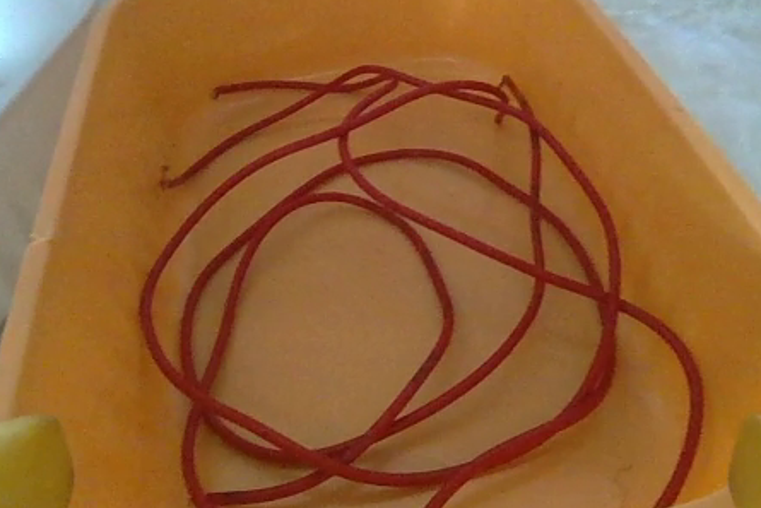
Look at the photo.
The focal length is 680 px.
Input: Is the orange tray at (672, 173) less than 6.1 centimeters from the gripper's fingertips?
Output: No
